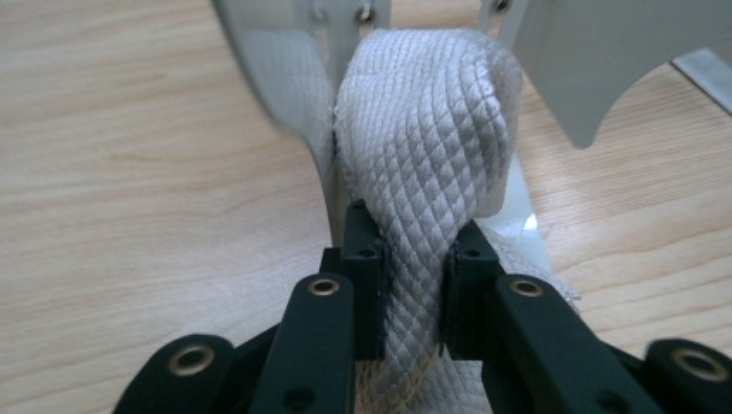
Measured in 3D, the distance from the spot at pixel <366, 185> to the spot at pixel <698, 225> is 16.8 centimeters.
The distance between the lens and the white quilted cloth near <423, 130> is 8.2 centimeters.
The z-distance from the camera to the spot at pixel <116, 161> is 18.5 centimeters.
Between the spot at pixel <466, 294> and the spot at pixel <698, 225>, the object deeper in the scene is the spot at pixel <698, 225>.
